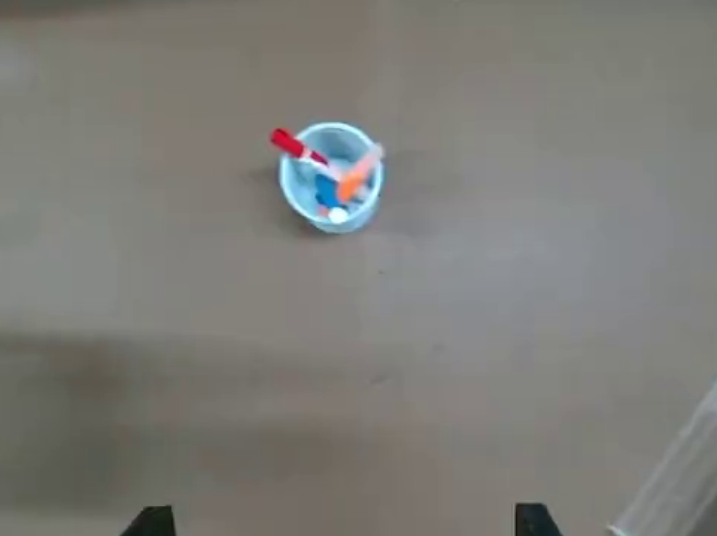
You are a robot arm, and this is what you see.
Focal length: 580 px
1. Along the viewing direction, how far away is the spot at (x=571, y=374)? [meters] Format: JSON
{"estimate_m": 0.592}
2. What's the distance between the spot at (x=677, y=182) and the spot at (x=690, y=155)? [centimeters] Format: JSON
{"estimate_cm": 3.2}
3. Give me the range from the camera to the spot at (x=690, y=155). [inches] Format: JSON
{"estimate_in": 23.6}
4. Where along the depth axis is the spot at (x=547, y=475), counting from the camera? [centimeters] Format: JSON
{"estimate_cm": 58.6}
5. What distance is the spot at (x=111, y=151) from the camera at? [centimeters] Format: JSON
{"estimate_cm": 63.8}
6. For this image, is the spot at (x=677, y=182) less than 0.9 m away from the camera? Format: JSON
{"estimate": true}
